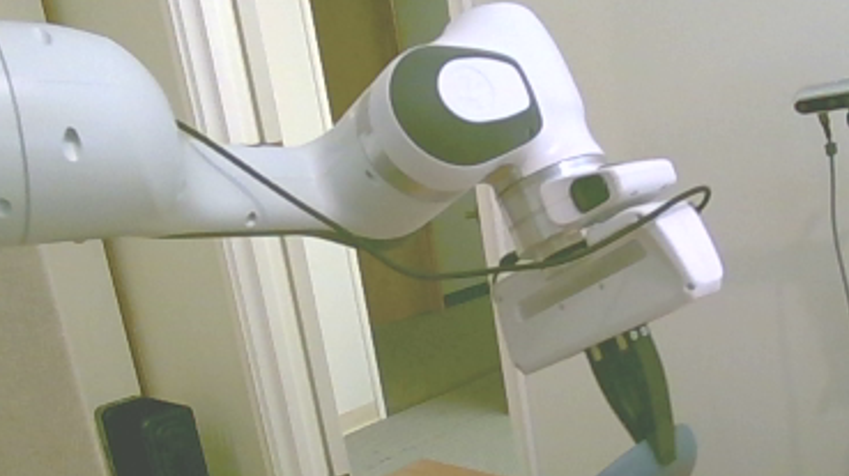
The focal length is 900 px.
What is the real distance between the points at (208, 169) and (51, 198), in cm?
15.3
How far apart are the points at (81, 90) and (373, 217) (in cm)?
23.4
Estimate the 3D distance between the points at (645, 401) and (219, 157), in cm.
33.1
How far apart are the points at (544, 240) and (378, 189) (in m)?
0.118
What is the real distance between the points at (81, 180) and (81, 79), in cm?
4.7
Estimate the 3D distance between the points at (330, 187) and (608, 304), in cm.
21.3
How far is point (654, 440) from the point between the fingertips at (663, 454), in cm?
1.8
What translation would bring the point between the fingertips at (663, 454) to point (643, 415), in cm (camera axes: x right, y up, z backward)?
-1.6, 2.9, 1.1
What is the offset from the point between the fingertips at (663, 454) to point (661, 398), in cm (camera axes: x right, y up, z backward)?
-0.3, 4.1, 0.8
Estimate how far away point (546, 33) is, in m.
0.649
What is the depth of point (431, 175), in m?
0.582
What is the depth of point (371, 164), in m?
0.596
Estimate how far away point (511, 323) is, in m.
0.713
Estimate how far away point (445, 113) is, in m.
0.560
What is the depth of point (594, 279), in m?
0.640
